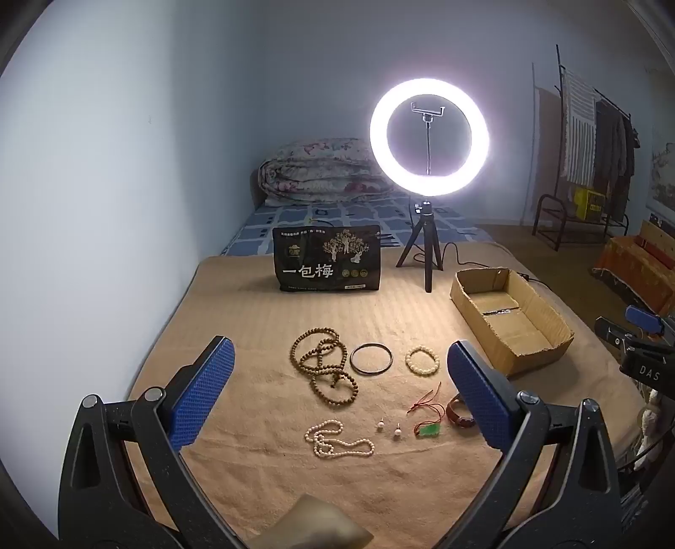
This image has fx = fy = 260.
Q: Between the surface at (x=498, y=144) and the surface at (x=219, y=360), which is at greater depth?
A) the surface at (x=498, y=144)
B) the surface at (x=219, y=360)
A: A)
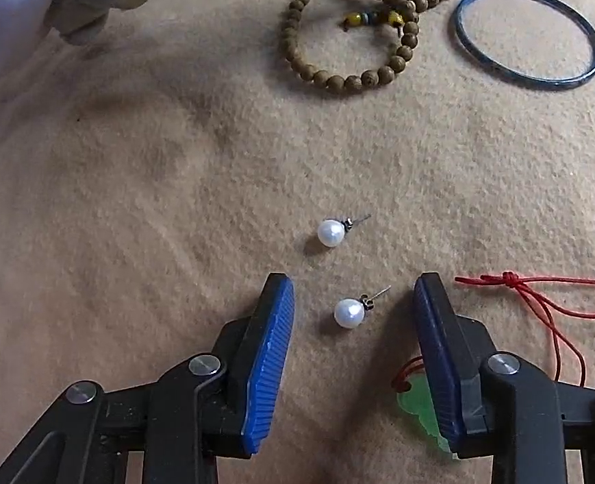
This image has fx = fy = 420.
Q: Between the surface at (x=210, y=76) and the surface at (x=461, y=223), which is at greater depth?
A) the surface at (x=210, y=76)
B) the surface at (x=461, y=223)
A: A)
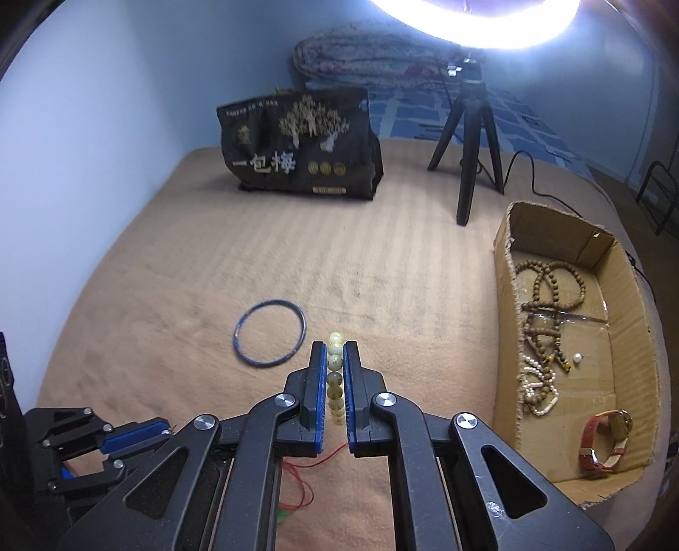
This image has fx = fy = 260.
Q: Between the surface at (x=119, y=199) and the surface at (x=340, y=489), which is at greater depth?
A) the surface at (x=119, y=199)
B) the surface at (x=340, y=489)
A: A)
